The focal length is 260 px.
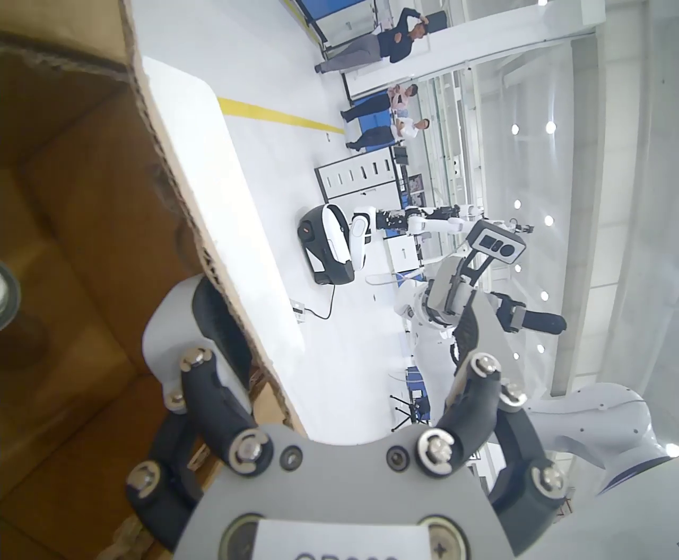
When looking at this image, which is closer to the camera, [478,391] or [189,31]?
[478,391]

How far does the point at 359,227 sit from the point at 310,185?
2.879 ft

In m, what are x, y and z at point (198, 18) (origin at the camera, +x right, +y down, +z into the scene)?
(-0.873, -1.541, 1.358)

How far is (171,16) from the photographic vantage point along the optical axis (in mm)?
1166

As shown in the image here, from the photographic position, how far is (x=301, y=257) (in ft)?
7.276

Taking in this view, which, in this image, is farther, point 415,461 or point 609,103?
point 609,103

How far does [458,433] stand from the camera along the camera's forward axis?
0.214ft

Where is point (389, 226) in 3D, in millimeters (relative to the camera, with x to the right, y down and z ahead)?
(377, -465, 2199)

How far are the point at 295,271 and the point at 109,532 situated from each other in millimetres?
2009

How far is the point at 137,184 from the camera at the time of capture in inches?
6.68

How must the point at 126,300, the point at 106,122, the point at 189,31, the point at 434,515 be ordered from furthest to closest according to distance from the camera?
the point at 189,31 → the point at 126,300 → the point at 106,122 → the point at 434,515

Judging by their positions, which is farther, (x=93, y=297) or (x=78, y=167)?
(x=93, y=297)

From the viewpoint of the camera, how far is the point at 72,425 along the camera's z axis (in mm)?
193

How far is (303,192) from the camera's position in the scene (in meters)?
2.480

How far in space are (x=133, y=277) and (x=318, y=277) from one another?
2145 mm

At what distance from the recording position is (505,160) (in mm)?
5392

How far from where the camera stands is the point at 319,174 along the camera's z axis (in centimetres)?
293.2

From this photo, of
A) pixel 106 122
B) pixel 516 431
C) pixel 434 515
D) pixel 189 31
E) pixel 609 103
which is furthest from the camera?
pixel 609 103

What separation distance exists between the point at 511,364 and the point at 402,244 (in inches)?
240.34

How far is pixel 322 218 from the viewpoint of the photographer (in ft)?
6.734

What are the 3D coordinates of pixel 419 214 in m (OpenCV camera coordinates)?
(0.605, -0.546, 2.099)

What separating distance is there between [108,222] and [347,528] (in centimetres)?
24.6

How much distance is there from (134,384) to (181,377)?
0.811ft
